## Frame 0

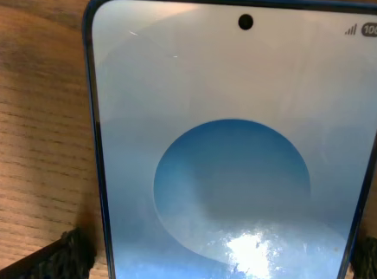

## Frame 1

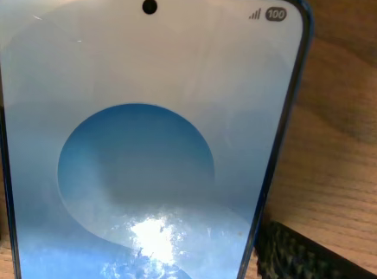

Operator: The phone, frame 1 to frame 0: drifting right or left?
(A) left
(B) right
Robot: (B) right
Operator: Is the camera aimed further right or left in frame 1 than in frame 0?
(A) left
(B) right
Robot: (B) right
